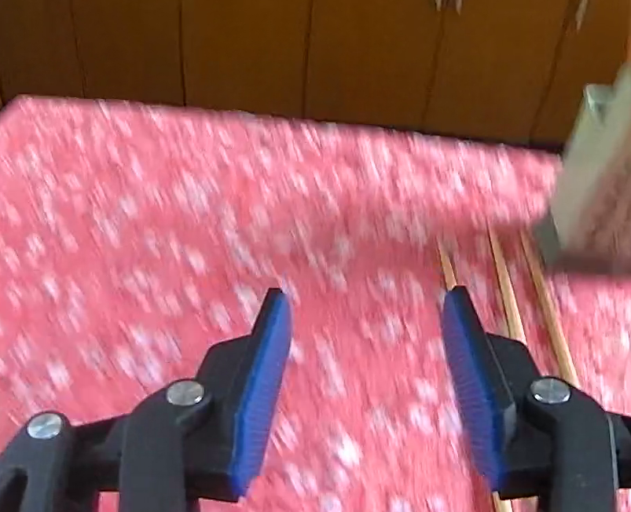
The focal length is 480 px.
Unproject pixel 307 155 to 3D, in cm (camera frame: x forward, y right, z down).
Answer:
(36.1, -0.6, -7.6)

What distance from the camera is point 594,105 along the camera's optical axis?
0.236 metres

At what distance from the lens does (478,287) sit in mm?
279

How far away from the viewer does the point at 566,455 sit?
0.198 feet

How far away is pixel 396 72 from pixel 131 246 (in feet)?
4.064

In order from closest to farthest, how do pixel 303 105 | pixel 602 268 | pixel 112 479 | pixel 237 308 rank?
pixel 112 479, pixel 237 308, pixel 602 268, pixel 303 105

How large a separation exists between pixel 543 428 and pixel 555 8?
1.456 meters

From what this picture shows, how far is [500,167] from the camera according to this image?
1.200ft

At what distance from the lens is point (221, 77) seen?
138.8 centimetres

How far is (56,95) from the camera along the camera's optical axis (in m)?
1.452

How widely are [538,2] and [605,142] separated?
1220mm

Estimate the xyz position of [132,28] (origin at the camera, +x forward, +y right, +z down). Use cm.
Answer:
(127.3, -57.5, -66.2)

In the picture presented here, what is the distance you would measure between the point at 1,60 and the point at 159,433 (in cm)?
182.5

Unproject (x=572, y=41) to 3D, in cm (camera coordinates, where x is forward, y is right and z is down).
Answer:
(120.8, 77.7, -63.8)

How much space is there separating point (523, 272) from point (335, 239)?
0.402 ft

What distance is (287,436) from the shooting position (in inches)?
8.29

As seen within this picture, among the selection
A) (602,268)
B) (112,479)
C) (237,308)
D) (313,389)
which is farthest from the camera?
(602,268)

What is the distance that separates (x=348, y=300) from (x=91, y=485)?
207 mm

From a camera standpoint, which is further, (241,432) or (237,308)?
(237,308)

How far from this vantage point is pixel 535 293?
277 mm

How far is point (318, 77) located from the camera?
1.371 m

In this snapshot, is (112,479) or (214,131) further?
(214,131)

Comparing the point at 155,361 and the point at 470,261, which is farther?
the point at 470,261
